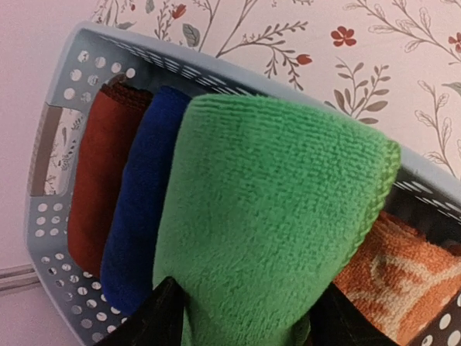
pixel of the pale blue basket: column 232, row 78
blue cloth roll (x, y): column 139, row 206
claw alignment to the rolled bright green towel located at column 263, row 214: Right by 0.4 centimetres / up by 4.4 centimetres.
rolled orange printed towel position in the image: column 403, row 276
